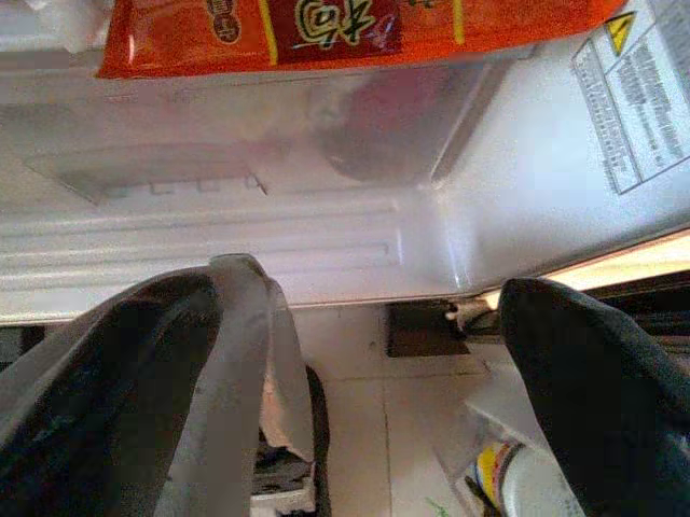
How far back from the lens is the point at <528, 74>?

22.2 cm

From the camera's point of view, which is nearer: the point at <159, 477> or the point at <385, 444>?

The point at <159, 477>

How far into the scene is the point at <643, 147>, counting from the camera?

15.8 cm

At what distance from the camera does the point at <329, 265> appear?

42.5 cm

